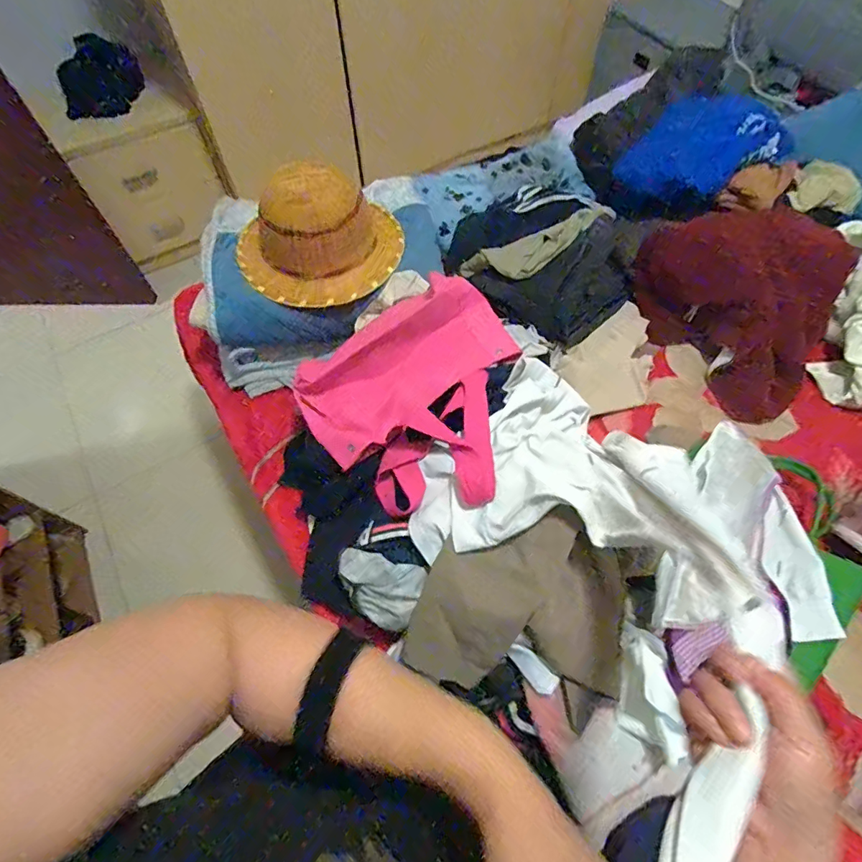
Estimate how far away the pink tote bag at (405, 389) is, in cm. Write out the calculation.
Endpoints: (340, 468), (518, 349)
Actual size ≈ 34.3 cm
Size in the image = sqrt((518 - 340)^2 + (468 - 349)^2) = 214 px
Focal length ≈ 490 px
Depth = focal length * actual size / size in the image = 490 * 34.3 / 214 = 78.5 cm
